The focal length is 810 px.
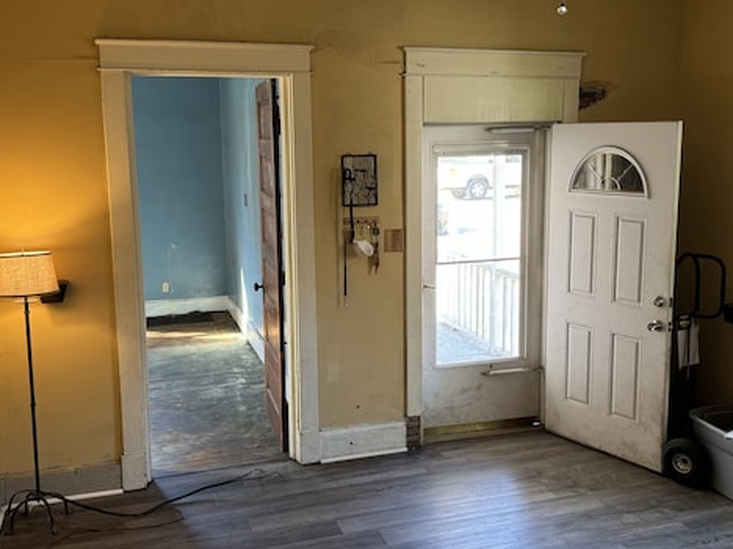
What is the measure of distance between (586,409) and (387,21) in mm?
2437

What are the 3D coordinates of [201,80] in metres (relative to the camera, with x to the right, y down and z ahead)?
(-1.63, -1.92, 8.01)

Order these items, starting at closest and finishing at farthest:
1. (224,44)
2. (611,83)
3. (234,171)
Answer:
(224,44) → (611,83) → (234,171)

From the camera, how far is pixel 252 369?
20.7 ft

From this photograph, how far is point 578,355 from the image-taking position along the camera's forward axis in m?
4.63

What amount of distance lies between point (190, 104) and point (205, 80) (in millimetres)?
281

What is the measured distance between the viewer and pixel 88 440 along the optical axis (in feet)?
13.4

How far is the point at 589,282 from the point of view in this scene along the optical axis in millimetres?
4494

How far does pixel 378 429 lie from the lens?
14.9ft

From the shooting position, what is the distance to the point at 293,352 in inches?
172

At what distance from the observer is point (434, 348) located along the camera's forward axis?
473cm

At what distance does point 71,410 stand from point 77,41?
1784mm

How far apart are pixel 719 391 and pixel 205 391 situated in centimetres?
339

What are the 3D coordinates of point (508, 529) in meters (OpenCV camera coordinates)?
(0.65, 1.17, 3.69)

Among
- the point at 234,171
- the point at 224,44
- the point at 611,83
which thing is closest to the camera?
the point at 224,44

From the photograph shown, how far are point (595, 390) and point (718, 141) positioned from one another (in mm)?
1584

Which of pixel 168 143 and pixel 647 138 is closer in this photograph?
pixel 647 138

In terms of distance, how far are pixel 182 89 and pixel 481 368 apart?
15.5 feet

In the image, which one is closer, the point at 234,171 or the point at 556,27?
the point at 556,27

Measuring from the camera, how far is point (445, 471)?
4.33m

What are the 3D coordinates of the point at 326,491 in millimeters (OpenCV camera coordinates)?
(-202, 1107, 4115)

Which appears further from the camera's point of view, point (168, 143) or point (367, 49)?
point (168, 143)

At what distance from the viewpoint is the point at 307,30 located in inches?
163
